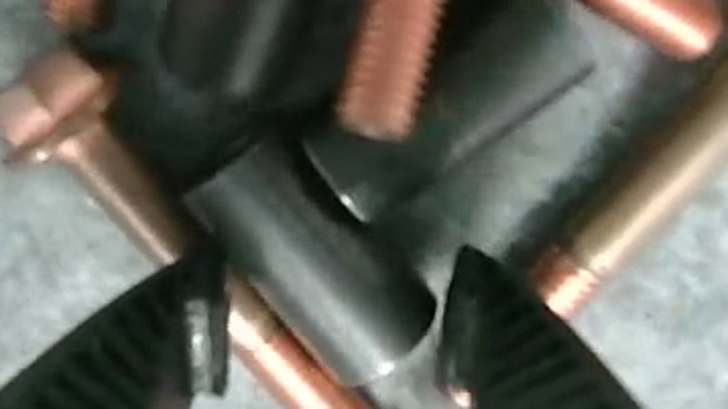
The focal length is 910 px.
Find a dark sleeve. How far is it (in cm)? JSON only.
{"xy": [312, 275], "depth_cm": 11.2}
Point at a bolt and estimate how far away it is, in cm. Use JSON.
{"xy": [129, 180], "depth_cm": 11.6}
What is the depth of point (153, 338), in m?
0.10
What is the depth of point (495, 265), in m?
0.12
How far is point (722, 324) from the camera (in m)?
0.12
